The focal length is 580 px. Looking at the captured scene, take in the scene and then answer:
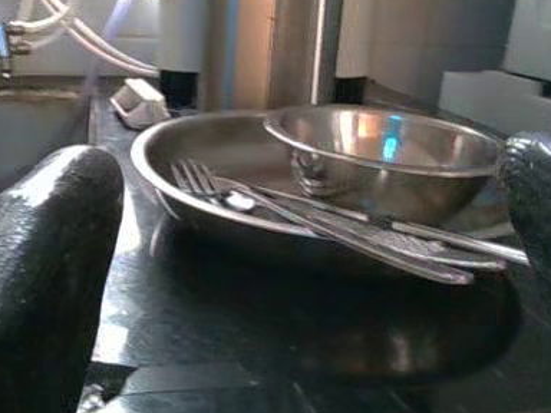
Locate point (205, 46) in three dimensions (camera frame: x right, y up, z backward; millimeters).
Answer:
(-52, 117, -409)

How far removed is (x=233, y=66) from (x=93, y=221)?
1.120 ft

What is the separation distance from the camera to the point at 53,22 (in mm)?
415

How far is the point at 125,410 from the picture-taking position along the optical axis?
159 mm

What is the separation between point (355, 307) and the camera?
0.221m

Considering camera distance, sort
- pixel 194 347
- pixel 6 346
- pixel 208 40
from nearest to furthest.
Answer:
pixel 6 346, pixel 194 347, pixel 208 40

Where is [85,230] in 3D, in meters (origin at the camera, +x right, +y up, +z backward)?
(-0.026, -0.003, -0.075)

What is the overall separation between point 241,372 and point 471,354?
79mm

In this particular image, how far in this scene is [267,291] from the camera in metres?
0.225

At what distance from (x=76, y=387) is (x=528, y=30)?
532 millimetres

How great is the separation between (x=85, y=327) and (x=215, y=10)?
1.165 feet

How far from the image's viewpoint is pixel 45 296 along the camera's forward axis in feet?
0.206

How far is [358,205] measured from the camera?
0.257 m

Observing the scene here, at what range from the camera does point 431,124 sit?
0.309 m

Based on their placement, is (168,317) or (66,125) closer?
(168,317)

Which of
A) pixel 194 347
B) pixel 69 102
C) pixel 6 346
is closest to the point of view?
pixel 6 346

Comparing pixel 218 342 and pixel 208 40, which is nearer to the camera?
pixel 218 342

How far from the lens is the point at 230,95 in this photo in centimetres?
41.1

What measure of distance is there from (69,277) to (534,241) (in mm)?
71

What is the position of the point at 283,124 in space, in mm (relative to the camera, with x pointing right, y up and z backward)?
(3, 44, -301)

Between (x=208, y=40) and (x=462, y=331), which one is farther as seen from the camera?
(x=208, y=40)

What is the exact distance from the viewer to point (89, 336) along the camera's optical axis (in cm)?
7.9

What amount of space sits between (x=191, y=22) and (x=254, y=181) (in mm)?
222
